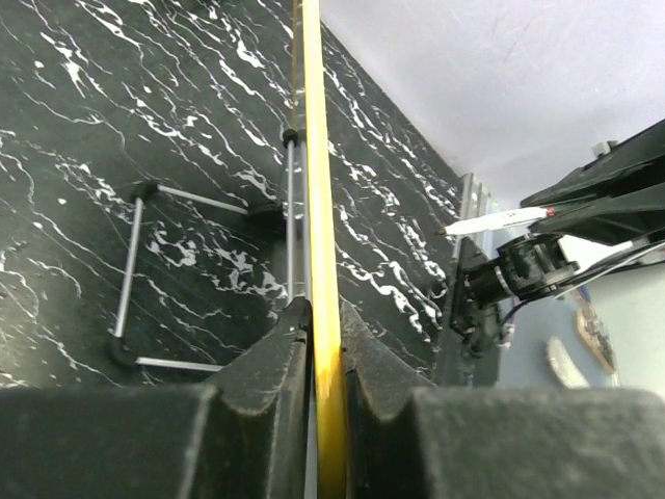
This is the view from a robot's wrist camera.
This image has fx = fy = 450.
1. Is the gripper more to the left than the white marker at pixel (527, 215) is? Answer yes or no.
yes
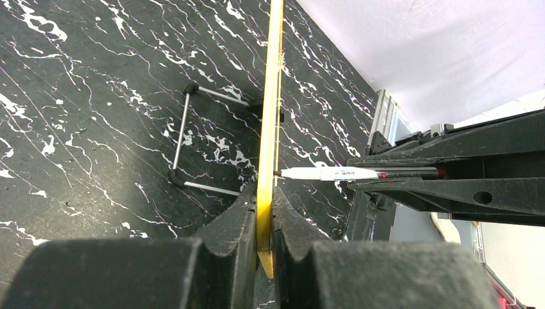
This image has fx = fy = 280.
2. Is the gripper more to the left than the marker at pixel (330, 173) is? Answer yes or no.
yes
